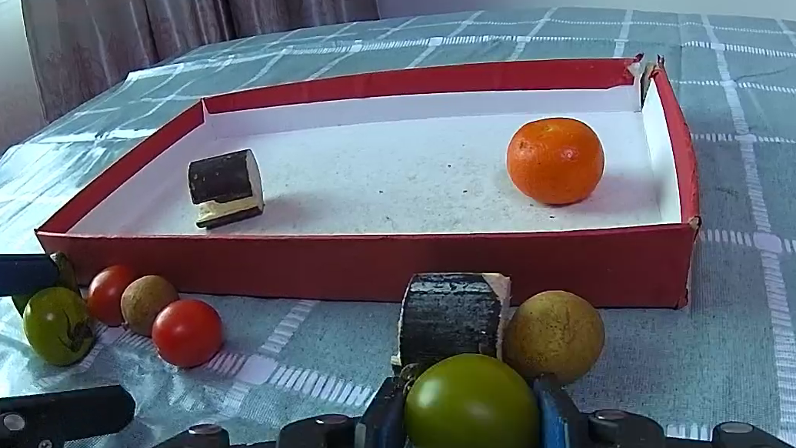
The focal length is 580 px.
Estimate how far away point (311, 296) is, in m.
0.224
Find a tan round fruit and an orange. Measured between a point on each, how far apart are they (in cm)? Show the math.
Tan round fruit: at (555, 335), depth: about 16.3 cm
Orange: at (555, 162), depth: about 24.9 cm
Offset across the image: about 6.5 cm
Depth offset = 24.9 - 16.3 = 8.6 cm
Distance = sqrt(offset across the image^2 + depth offset^2) = sqrt(6.5^2 + 8.6^2) = 10.8 cm
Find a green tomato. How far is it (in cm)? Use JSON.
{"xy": [473, 416], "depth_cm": 12.1}
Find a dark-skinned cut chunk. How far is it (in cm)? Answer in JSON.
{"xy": [227, 188], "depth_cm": 26.8}
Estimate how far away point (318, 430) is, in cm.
9.1
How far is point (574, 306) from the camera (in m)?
0.169
